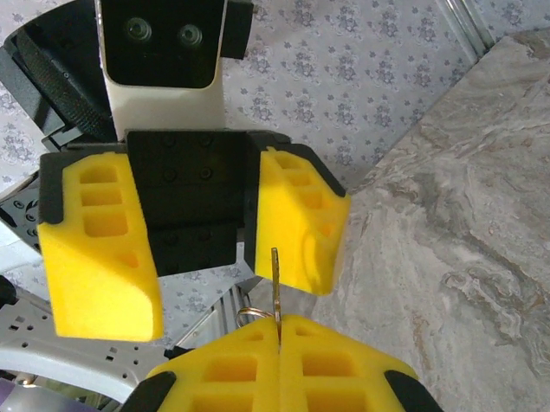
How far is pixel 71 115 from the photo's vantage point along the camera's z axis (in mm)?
191

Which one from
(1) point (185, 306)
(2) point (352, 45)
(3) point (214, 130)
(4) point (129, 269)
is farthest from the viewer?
(1) point (185, 306)

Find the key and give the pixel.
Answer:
[275,288]

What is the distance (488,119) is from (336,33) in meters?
0.313

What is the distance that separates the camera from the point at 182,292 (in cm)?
74.6

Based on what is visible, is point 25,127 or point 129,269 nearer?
point 129,269

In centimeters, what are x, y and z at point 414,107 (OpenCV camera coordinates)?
(30.0, -21.1, 72.3)

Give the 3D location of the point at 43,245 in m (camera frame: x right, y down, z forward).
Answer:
(-0.058, 0.010, 0.084)

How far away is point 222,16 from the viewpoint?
0.128m

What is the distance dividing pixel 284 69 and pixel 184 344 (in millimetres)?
619

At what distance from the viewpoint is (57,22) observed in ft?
0.571

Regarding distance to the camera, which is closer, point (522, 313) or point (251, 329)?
point (251, 329)

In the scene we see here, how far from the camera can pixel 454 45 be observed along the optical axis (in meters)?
0.697

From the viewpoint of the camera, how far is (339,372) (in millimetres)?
72

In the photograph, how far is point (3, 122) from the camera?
56.8cm

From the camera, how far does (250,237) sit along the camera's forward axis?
160mm

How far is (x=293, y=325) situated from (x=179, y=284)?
2.301ft

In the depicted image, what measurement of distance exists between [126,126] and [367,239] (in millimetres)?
458
